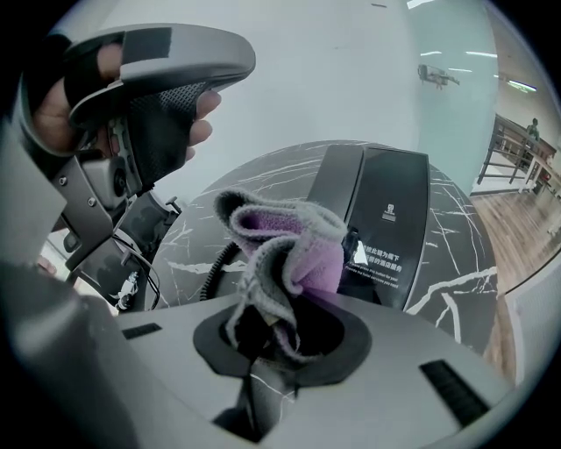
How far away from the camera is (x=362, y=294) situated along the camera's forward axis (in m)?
0.09

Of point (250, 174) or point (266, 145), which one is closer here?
point (250, 174)

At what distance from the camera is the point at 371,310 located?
0.192 ft

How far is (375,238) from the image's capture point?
9.8 centimetres

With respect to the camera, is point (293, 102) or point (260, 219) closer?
point (260, 219)

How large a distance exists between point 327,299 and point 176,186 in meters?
1.36

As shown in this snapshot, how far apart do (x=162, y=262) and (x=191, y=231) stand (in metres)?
0.11

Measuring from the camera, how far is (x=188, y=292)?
7.00 inches

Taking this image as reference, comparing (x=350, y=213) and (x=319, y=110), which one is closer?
(x=350, y=213)

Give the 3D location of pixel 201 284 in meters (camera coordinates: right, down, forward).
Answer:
(-0.132, 0.099, 0.183)

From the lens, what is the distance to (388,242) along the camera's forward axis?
91mm

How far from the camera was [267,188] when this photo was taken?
1.083 feet

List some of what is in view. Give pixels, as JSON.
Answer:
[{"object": "coiled cord", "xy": [219, 262]}]

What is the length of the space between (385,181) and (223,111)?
0.86m

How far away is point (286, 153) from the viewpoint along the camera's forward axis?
0.51 metres

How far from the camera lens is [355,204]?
11.6 centimetres

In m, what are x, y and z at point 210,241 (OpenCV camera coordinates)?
(-0.147, 0.037, 0.249)

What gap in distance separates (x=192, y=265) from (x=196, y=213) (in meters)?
0.20
